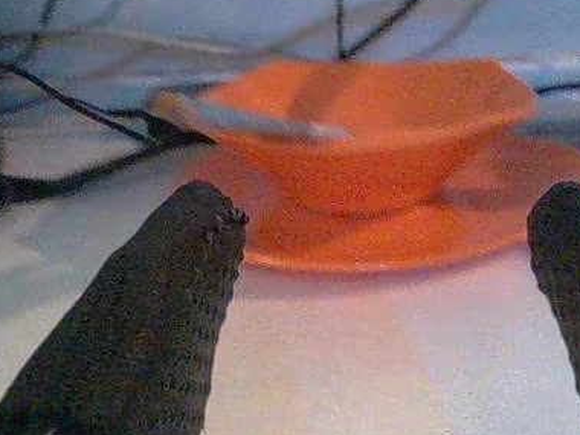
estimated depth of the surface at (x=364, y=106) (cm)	41.2
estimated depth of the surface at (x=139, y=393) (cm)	6.4
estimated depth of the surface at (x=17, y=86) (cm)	54.0
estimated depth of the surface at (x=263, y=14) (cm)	51.4
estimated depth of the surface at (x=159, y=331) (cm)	7.0
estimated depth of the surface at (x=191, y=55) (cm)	53.1
